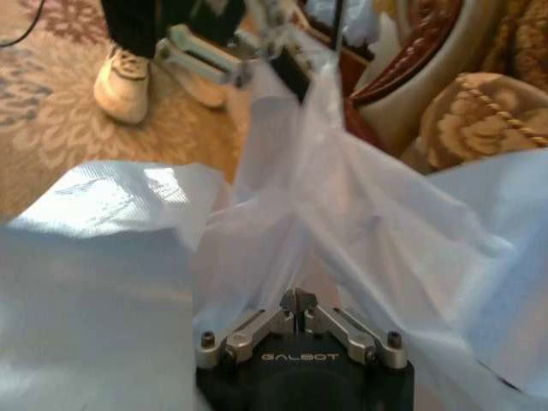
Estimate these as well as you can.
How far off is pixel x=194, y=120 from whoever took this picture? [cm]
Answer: Approximately 77.2 centimetres.
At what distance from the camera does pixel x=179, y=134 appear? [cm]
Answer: Roughly 70.6 centimetres.
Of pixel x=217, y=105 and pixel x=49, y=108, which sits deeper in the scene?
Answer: Pixel x=217, y=105 lies farther out.
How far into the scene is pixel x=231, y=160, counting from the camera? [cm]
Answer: I'd say 75.8 centimetres.
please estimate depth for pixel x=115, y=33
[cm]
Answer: Somewhere near 62.4 centimetres.
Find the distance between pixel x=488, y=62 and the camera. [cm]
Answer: Looks like 69.7 centimetres.
